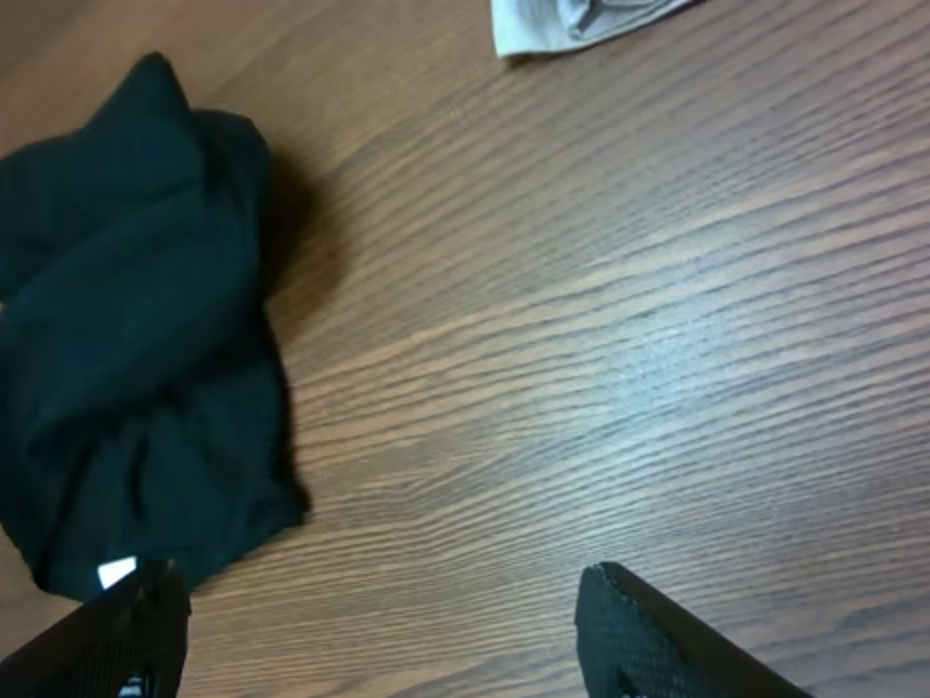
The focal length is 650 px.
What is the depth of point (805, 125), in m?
0.268
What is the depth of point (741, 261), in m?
0.274
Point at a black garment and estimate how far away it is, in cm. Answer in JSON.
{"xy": [103, 413], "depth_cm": 39.7}
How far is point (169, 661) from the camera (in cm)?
8.9
